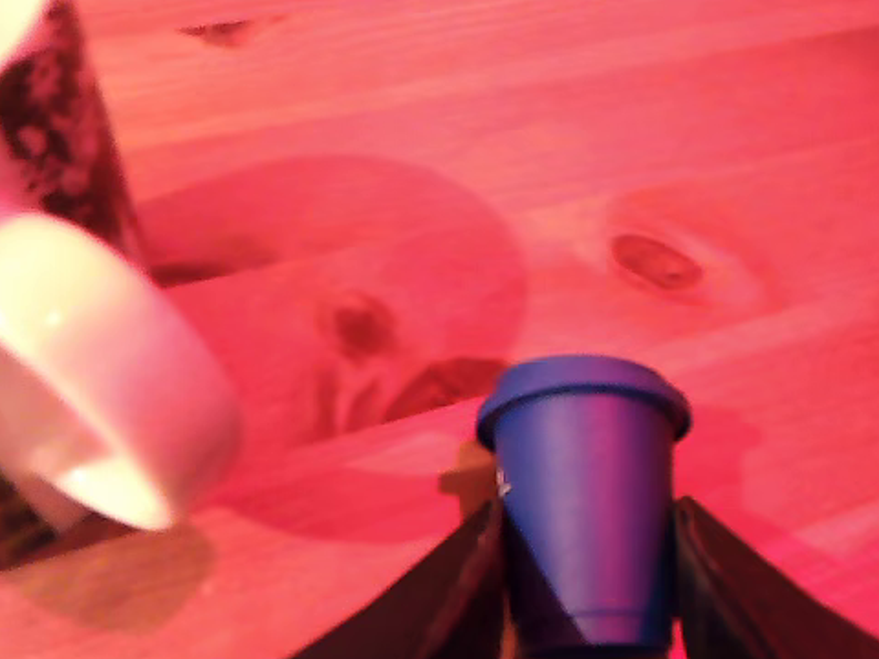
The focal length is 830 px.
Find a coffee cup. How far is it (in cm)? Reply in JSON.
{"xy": [54, 118], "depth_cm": 9.9}
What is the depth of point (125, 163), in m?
0.19
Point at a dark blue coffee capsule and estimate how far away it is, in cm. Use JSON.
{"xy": [586, 502], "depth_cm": 12.2}
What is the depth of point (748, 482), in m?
0.16
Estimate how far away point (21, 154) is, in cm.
9.5
